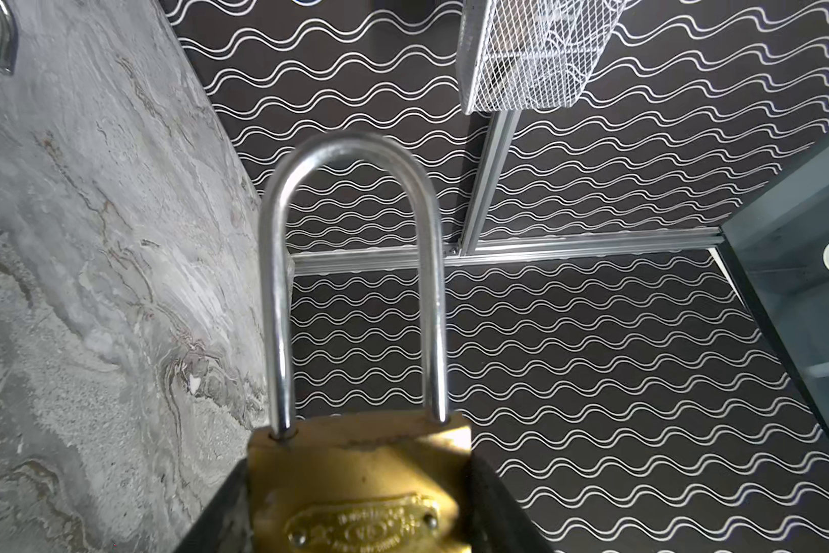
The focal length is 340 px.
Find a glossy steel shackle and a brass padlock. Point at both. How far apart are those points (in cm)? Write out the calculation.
Glossy steel shackle: pixel (341, 145), depth ≈ 8.3 cm
Brass padlock: pixel (357, 494), depth ≈ 8.4 cm
Gap across the image ≈ 8.0 cm
Depth gap = 8.4 - 8.3 = 0.1 cm
Total distance = sqrt(gap across the image^2 + depth gap^2) = sqrt(8.0^2 + 0.1^2) = 8.0 cm
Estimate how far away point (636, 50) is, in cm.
44.0
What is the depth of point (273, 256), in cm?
8.5
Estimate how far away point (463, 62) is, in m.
0.36
